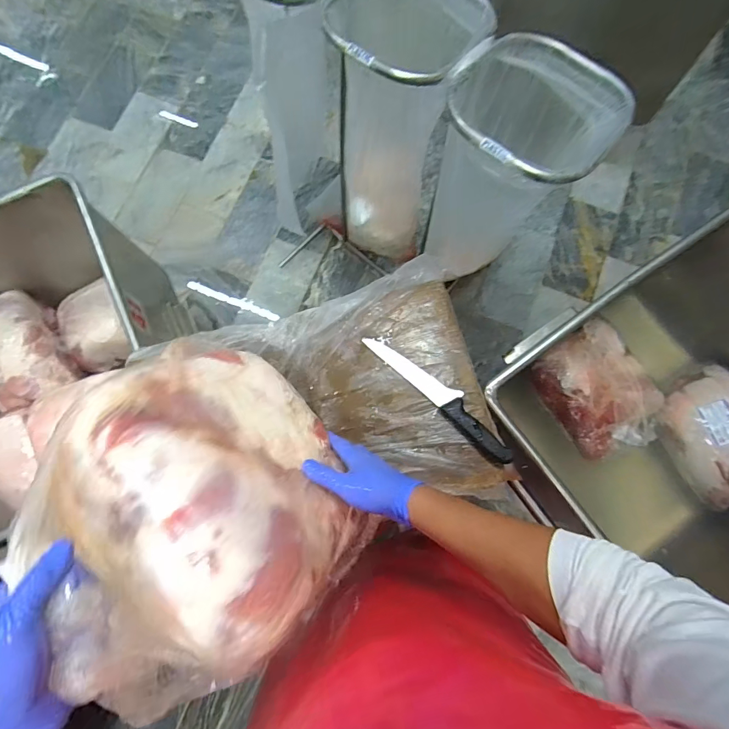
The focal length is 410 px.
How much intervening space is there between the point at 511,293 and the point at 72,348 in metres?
1.401

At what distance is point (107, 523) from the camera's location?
0.400m

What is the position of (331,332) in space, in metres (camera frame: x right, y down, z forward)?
(-0.058, -0.056, 0.711)

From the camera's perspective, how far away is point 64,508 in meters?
0.404

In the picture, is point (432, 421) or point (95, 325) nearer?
point (432, 421)

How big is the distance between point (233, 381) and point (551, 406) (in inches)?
32.73

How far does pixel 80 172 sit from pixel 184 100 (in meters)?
0.477

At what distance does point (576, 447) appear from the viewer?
1038mm

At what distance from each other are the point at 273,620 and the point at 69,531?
0.731 ft

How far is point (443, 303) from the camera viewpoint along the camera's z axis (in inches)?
28.29

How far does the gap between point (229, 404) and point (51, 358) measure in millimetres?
847

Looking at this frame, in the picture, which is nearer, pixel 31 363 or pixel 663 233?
pixel 31 363

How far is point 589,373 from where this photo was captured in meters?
1.034

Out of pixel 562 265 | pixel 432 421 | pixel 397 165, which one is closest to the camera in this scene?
pixel 432 421

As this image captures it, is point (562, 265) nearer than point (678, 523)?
No

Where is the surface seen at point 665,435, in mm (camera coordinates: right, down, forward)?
(756, 178, 1021)

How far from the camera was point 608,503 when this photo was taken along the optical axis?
103.1 centimetres

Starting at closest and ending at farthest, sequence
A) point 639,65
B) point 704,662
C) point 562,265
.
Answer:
point 704,662
point 639,65
point 562,265

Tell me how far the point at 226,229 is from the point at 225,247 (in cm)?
7.0

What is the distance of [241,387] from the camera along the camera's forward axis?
0.528 meters

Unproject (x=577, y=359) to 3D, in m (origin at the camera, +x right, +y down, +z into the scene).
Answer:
(0.542, -0.012, 1.036)

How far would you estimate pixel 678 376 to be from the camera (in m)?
1.046

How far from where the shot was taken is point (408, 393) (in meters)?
0.688
